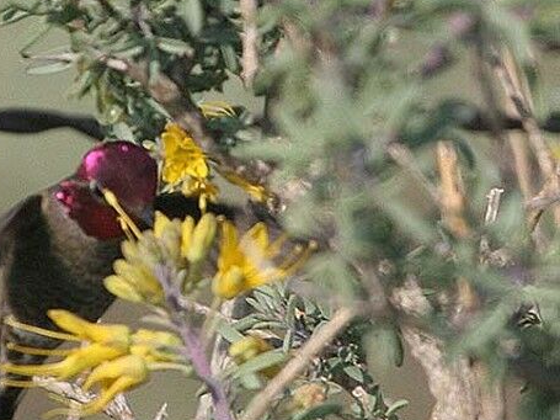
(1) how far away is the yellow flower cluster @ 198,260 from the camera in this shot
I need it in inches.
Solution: 26.8
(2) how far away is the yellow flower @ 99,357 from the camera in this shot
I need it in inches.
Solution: 27.7
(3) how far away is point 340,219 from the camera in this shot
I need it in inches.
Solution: 23.8
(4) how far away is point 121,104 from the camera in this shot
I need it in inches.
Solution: 38.2
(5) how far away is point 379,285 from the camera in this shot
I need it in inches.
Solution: 24.6
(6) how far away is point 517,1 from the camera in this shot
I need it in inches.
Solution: 24.2
